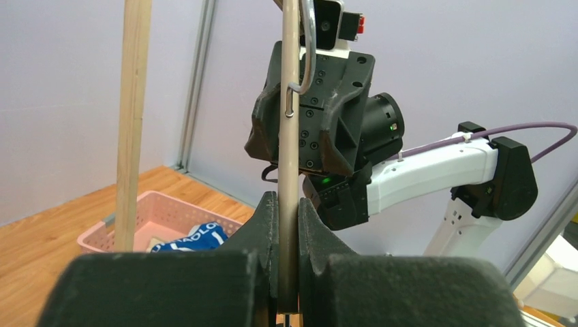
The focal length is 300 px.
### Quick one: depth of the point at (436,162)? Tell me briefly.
359 millimeters from the camera.

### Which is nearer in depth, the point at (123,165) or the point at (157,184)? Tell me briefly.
Should be the point at (123,165).

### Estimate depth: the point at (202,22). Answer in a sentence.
The camera is 846 millimeters from the point at (202,22).

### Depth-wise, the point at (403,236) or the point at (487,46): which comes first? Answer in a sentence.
The point at (487,46) is closer to the camera.

